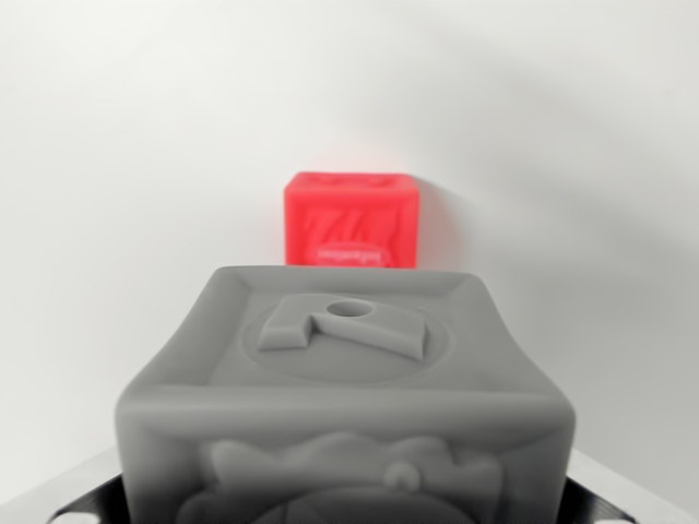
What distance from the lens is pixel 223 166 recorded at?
262 mm

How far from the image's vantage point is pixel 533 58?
249 millimetres

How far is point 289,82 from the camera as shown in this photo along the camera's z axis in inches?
9.90

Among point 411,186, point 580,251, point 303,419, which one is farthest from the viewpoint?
point 580,251

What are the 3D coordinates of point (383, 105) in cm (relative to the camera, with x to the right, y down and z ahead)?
(1.2, -7.3, 25.4)

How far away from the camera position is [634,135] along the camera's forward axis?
0.848ft

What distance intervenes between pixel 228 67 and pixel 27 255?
137 millimetres

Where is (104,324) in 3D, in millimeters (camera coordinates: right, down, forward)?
(-130, 31, 284)

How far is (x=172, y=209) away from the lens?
0.878 ft

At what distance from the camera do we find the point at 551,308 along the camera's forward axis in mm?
283

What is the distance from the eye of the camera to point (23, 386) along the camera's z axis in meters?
0.294

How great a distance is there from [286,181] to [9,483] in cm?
23.4

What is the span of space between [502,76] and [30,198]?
0.751 feet

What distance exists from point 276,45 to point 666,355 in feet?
0.814

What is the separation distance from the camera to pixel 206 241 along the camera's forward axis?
272 millimetres

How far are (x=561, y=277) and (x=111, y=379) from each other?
0.238 m

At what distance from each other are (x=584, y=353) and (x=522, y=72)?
14.5 cm

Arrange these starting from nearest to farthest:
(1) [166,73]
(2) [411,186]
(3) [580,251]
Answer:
(2) [411,186] < (1) [166,73] < (3) [580,251]

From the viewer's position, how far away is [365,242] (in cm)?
21.8

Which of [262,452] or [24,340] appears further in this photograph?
[24,340]

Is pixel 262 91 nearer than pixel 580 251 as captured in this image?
Yes

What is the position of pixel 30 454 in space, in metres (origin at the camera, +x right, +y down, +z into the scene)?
(-0.180, 0.105, 0.306)

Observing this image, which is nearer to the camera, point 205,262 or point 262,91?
point 262,91
